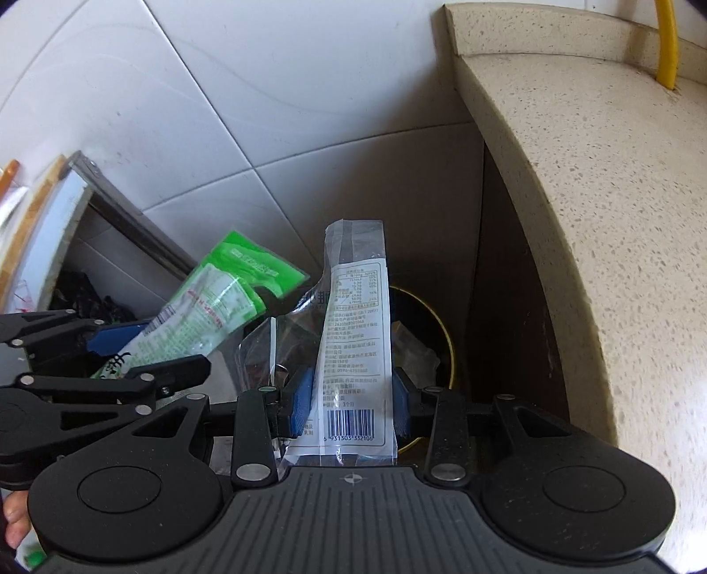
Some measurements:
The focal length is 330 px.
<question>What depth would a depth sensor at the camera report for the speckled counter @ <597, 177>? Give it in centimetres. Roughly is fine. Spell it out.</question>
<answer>Eleven centimetres.</answer>
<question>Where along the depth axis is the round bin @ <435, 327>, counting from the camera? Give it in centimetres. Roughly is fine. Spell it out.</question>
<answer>Thirty-eight centimetres.</answer>
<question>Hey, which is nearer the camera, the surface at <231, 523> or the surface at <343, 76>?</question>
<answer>The surface at <231, 523>.</answer>
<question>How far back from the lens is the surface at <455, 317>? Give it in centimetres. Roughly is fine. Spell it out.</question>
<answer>Sixty-one centimetres.</answer>
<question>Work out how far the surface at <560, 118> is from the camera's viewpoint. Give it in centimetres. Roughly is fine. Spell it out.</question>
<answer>Thirteen centimetres.</answer>
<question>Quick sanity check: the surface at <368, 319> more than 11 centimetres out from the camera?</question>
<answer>Yes.</answer>
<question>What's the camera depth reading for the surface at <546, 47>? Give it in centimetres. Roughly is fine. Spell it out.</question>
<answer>Sixteen centimetres.</answer>
